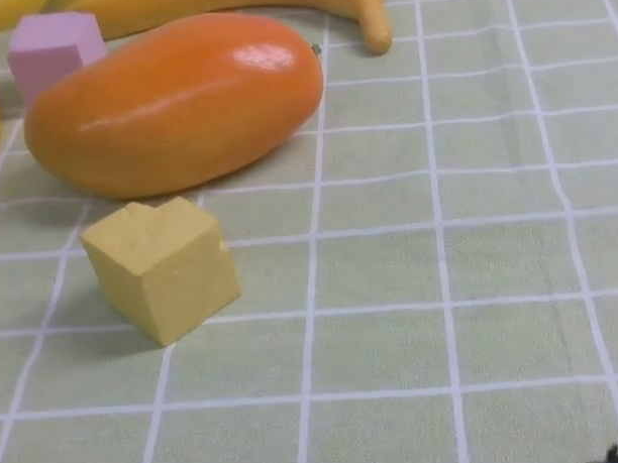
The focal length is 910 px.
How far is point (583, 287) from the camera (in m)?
0.321
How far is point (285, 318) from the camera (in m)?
0.326
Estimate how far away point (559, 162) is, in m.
0.376
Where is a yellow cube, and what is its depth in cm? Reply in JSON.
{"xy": [158, 250], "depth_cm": 30.8}
